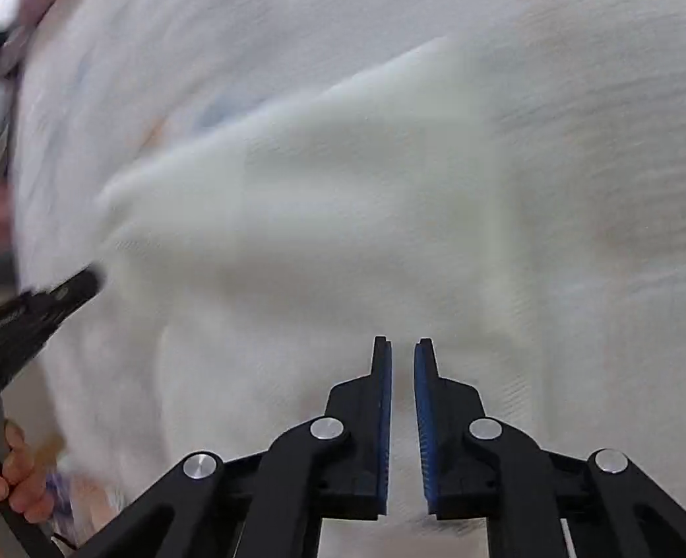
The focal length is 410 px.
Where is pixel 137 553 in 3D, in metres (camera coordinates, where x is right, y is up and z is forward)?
(-0.038, -0.048, 0.055)

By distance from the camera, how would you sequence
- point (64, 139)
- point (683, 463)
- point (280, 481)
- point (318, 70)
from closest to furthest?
point (280, 481) → point (683, 463) → point (318, 70) → point (64, 139)

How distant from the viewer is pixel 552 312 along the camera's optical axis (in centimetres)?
15.2

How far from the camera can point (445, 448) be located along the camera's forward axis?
7.8 cm

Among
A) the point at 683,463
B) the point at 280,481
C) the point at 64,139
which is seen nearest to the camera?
the point at 280,481

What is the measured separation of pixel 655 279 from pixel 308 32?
8.32 inches

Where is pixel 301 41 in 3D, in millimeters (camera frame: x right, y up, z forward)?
(-27, 131, 204)

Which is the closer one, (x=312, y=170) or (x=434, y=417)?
(x=434, y=417)

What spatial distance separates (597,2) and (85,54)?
51.6 centimetres

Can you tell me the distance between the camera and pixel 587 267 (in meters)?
0.143

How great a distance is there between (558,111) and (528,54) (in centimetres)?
2.9

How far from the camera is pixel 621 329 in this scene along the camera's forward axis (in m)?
0.137

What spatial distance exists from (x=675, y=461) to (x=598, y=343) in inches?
2.83

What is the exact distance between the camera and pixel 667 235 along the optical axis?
0.123 m

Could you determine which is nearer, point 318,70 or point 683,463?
point 683,463

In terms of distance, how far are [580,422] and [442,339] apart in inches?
2.84

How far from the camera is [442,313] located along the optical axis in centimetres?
17.4

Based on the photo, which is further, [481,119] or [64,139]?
[64,139]

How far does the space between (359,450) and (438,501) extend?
20 millimetres

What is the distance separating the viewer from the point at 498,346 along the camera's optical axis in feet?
0.532

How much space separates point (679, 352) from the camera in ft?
0.400

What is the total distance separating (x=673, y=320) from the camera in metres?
0.124

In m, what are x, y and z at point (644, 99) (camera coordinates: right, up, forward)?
(0.115, 0.070, 0.118)
